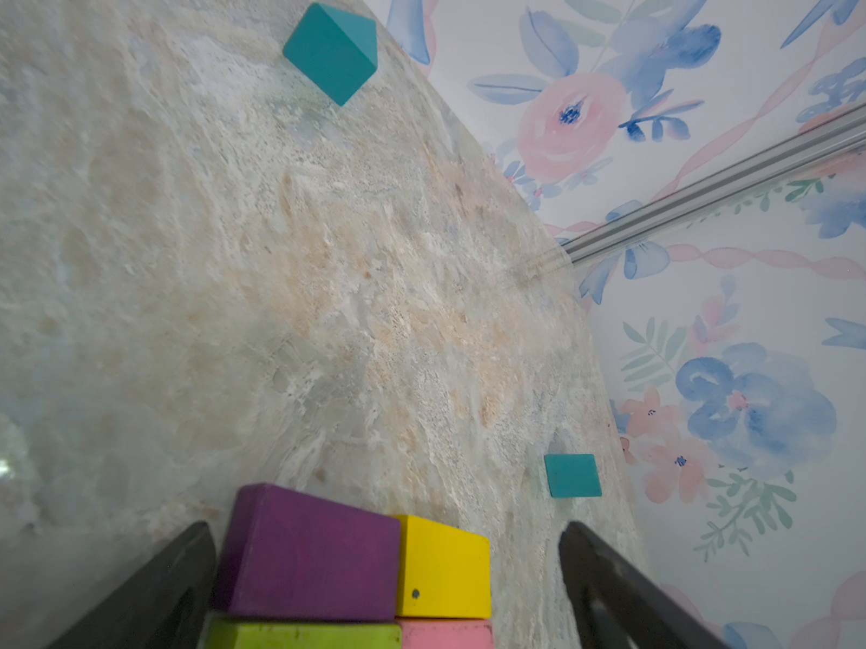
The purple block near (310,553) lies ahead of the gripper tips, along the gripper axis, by five millimetres.
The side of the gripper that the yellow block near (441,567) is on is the right.
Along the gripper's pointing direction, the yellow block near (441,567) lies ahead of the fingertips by twenty-seven millimetres.
